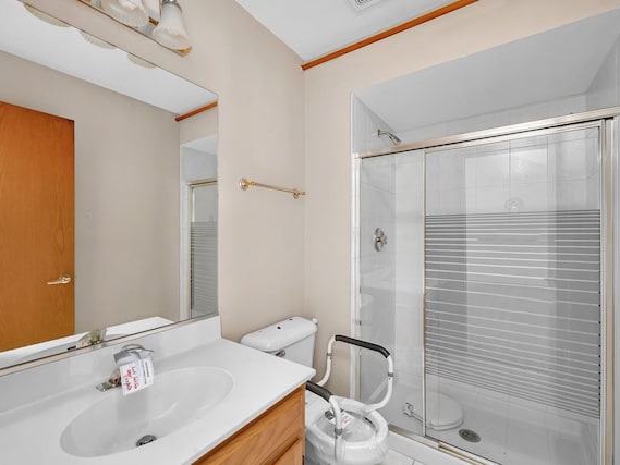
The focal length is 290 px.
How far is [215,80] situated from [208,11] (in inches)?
11.6

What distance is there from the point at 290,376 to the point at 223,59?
4.71 feet

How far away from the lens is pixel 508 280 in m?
1.62

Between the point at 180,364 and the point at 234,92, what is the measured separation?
1.26 meters

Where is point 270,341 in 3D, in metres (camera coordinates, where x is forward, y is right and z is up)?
(1.39, -0.19, -0.53)

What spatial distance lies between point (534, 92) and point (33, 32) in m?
2.44

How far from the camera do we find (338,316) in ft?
6.01

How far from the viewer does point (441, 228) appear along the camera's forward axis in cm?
175

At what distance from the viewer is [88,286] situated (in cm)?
94

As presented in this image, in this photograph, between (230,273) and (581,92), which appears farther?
(581,92)

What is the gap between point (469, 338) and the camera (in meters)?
1.66

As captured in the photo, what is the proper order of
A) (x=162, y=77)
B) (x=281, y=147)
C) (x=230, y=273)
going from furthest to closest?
(x=281, y=147) → (x=230, y=273) → (x=162, y=77)

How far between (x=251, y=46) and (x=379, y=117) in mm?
1040

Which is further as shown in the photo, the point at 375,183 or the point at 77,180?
the point at 375,183

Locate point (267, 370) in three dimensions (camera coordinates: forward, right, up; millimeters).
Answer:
(1021, -152, -490)

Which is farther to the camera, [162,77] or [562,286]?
[562,286]

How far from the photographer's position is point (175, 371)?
101 centimetres

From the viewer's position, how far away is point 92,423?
79 cm

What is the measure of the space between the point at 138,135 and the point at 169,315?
717mm

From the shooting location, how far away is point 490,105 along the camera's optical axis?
79.2 inches

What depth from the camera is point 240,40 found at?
1.48 m

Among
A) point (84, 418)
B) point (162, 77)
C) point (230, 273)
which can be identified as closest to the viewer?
point (84, 418)

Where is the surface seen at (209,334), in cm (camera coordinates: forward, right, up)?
(130, -46, -46)
